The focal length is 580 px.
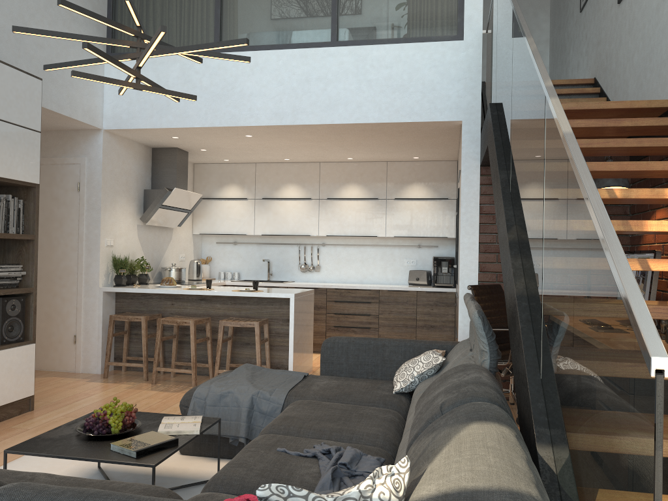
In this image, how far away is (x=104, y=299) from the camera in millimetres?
5689

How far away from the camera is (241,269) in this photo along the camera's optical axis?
7.92m

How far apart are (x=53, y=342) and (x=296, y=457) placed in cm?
439

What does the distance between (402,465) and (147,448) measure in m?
1.48

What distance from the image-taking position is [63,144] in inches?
227

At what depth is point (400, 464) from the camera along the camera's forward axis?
1.35m

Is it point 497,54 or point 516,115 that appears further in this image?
point 497,54

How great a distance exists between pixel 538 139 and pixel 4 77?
3.64 m

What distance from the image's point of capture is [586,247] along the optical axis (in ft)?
4.26

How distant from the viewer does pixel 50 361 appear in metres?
5.76

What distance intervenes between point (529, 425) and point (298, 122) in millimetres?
4004

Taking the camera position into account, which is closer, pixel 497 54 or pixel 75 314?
pixel 497 54

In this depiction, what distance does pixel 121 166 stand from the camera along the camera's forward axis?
19.7ft

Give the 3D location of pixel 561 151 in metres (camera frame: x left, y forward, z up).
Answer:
(-0.63, 1.60, 0.27)

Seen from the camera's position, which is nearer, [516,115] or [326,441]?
[326,441]

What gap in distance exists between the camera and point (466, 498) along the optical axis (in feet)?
3.62

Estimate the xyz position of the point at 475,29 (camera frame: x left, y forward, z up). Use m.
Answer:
(-1.23, 5.01, 1.92)

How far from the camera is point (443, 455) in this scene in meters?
1.42

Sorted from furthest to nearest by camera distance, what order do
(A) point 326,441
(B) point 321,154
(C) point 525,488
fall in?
(B) point 321,154 → (A) point 326,441 → (C) point 525,488

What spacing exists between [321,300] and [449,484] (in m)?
5.90

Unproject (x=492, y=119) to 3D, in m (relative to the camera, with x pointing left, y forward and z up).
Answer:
(-1.02, 3.71, 0.84)

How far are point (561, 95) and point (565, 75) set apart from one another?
6.47 feet

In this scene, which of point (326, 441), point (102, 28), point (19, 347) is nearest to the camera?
point (326, 441)
